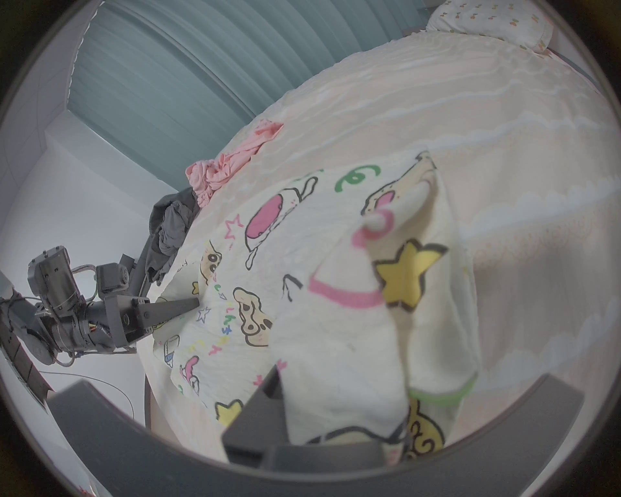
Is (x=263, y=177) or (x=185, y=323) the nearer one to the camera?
(x=185, y=323)

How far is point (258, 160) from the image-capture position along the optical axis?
0.314 meters

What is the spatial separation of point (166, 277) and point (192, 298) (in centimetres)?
40.2

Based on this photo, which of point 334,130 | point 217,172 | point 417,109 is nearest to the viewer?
point 417,109

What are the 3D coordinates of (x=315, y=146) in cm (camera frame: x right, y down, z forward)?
(0.7, -13.3, 19.6)

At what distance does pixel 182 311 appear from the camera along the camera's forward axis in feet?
0.483

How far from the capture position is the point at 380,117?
0.149 metres

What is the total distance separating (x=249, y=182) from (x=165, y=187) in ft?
8.133

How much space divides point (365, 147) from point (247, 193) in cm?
18.9

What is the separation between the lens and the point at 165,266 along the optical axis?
1.424ft

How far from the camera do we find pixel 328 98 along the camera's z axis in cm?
27.6

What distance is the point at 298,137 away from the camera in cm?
24.7

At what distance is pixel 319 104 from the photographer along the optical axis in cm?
28.5

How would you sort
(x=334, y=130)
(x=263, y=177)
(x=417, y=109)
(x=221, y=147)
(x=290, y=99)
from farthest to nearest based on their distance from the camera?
(x=221, y=147) > (x=290, y=99) > (x=263, y=177) > (x=334, y=130) > (x=417, y=109)

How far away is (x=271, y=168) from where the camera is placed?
24.1 centimetres

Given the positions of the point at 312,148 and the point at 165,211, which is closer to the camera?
the point at 312,148

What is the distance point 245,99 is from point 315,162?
1.472m

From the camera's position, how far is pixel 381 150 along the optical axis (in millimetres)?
127

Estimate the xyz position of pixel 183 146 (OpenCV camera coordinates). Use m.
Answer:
(-1.338, -1.081, 1.337)

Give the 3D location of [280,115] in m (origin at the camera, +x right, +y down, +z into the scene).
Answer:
(-0.091, -0.405, 0.421)

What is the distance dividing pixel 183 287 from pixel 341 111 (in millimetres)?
325

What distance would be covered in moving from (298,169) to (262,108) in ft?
4.700
